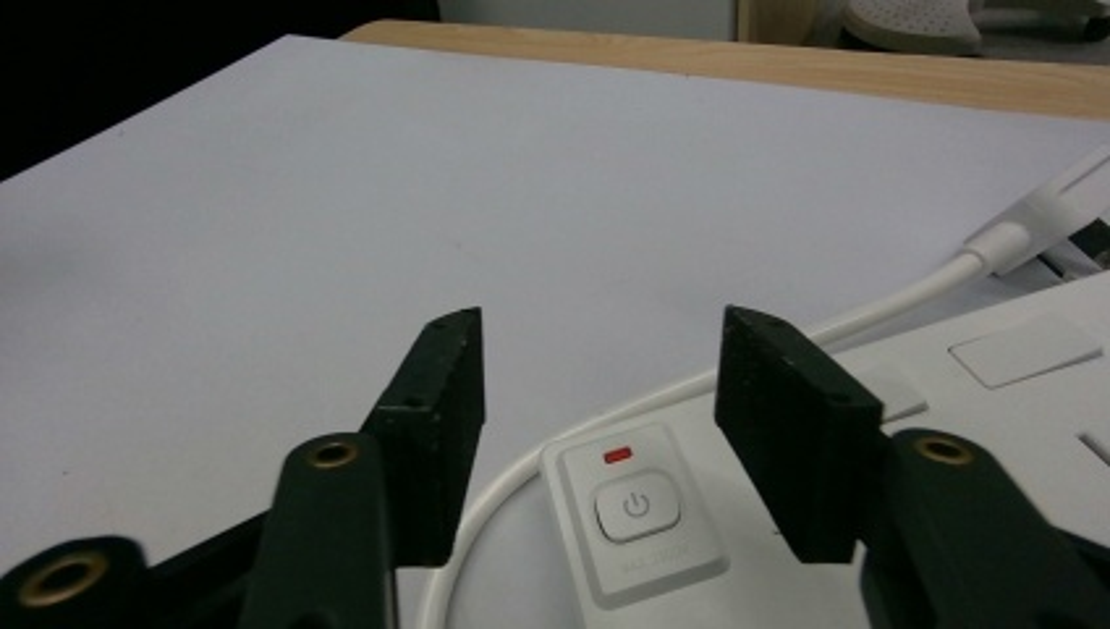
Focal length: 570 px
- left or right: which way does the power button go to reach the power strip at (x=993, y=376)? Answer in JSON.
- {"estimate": "right"}
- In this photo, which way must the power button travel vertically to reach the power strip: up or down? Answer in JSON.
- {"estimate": "up"}
